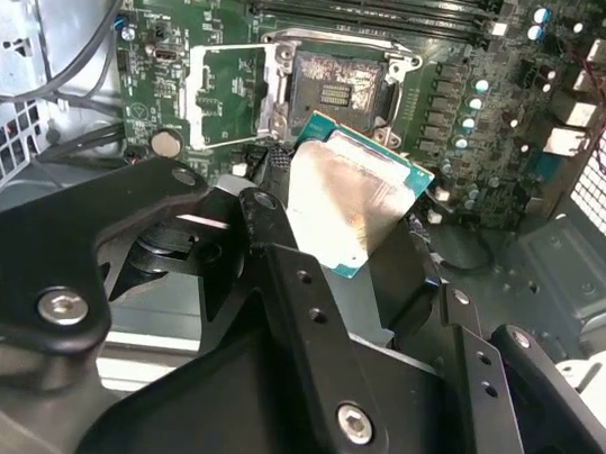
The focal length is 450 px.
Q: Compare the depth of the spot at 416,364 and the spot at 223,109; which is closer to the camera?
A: The spot at 416,364
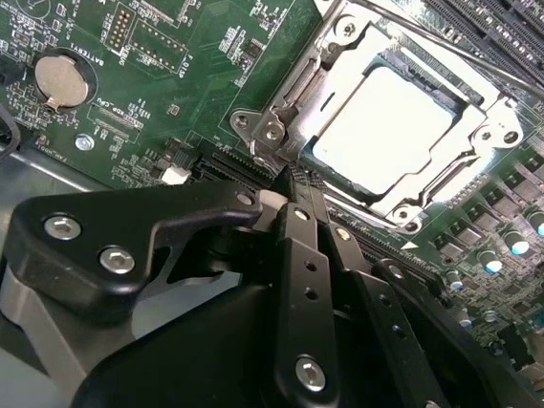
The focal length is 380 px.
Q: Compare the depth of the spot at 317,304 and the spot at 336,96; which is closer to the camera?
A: The spot at 317,304
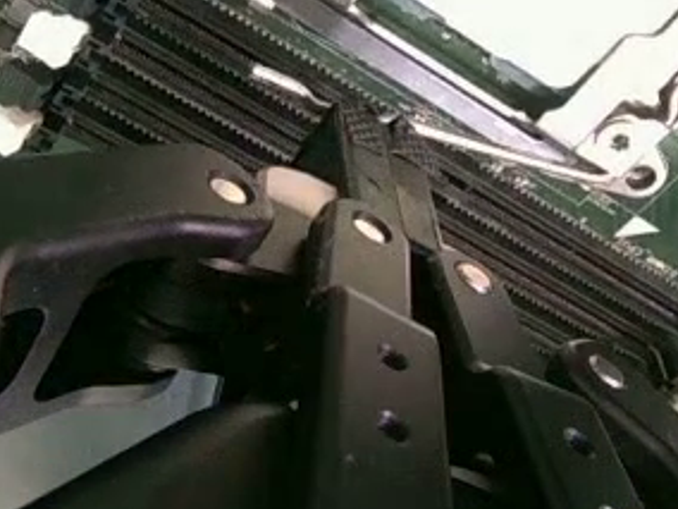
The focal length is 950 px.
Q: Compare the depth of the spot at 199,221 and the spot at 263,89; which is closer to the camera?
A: The spot at 199,221
